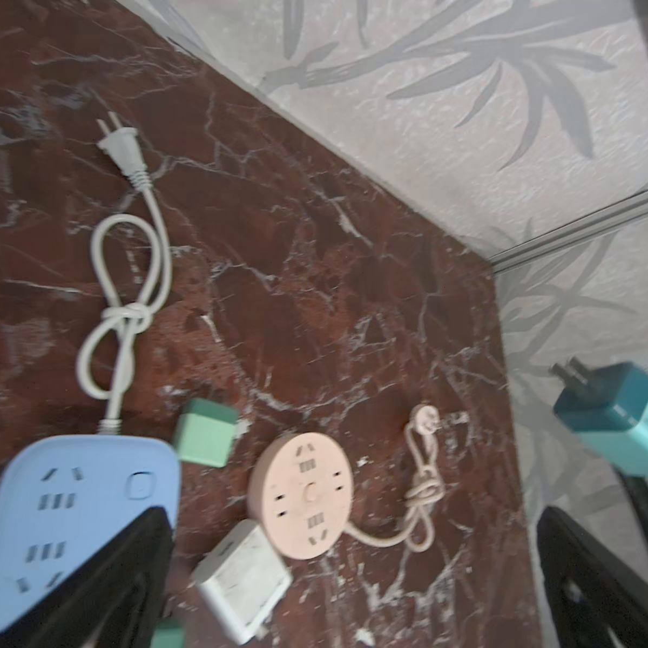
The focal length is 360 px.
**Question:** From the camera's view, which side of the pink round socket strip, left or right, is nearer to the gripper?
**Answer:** right

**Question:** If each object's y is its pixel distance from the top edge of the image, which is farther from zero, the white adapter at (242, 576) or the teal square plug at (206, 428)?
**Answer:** the white adapter

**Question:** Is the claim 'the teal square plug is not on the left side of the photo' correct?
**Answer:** no

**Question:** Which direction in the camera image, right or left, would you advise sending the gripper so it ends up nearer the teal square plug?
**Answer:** left

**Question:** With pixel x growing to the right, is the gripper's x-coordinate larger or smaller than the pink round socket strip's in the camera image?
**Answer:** larger

